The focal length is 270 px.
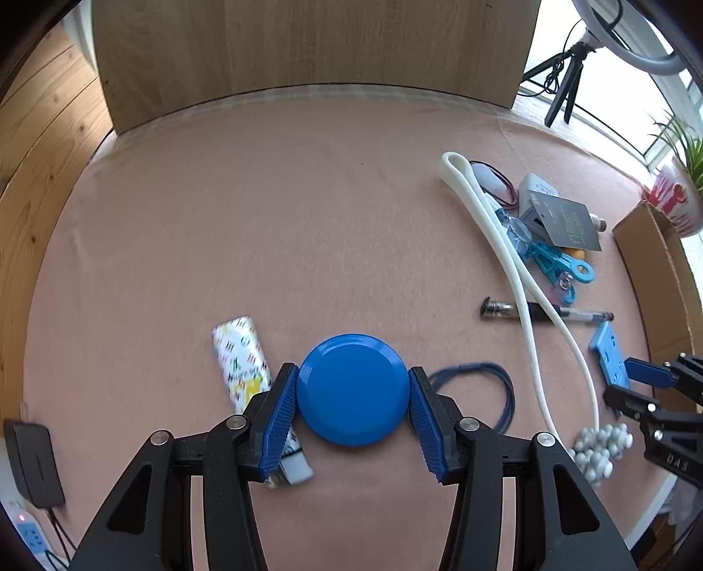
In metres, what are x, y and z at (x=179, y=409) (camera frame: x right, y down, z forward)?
(-0.087, 0.057, 0.109)

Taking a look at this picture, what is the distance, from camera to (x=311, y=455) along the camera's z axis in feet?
0.358

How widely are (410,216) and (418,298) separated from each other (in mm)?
54

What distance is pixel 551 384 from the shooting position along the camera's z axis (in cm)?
12.7

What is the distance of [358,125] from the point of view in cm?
19.4

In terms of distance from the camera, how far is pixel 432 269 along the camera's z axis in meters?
0.148

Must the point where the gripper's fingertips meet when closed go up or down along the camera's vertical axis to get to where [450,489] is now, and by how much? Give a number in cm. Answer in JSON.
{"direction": "down", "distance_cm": 6.1}

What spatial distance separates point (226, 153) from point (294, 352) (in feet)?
0.533

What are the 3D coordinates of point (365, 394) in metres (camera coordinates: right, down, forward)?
(0.006, 0.038, 0.103)

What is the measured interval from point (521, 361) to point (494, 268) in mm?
59

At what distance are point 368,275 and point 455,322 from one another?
2.10 inches

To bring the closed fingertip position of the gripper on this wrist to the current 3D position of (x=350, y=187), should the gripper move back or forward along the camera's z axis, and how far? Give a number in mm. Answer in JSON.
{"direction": "forward", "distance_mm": 35}

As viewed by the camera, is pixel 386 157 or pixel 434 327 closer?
pixel 434 327

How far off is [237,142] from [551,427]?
29.4 cm

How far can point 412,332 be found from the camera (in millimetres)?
134

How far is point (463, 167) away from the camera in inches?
6.42

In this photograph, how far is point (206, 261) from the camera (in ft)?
0.459

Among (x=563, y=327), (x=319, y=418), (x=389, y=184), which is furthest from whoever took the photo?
(x=389, y=184)

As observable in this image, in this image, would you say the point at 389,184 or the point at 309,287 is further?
the point at 389,184

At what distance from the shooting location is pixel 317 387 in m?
0.102

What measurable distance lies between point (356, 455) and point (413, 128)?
244 millimetres

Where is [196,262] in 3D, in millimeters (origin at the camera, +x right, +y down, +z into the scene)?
(-90, -20, 139)

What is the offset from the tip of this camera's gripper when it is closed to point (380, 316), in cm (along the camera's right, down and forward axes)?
(1.5, -2.5, 0.5)

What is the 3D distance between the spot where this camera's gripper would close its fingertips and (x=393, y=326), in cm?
3.0

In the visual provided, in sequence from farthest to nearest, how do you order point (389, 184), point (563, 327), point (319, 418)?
point (389, 184)
point (563, 327)
point (319, 418)

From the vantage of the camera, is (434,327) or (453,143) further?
(453,143)

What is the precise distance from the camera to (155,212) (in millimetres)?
151
